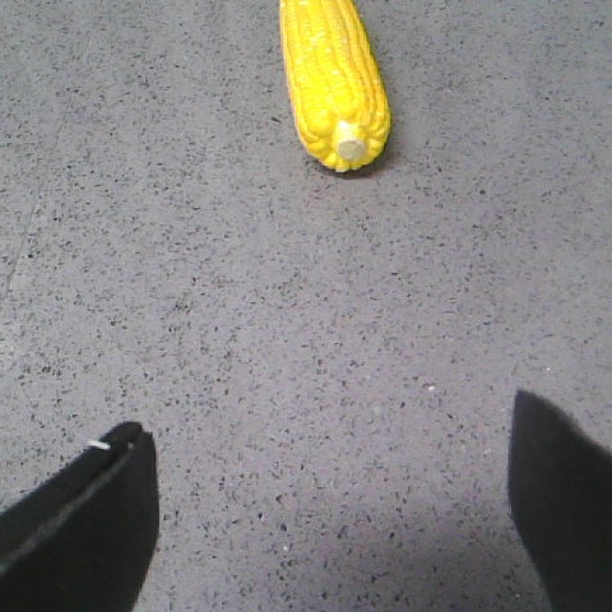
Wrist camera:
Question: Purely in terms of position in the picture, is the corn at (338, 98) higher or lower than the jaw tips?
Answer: Higher.

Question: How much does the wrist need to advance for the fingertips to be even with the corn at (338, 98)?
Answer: 9.1 inches.

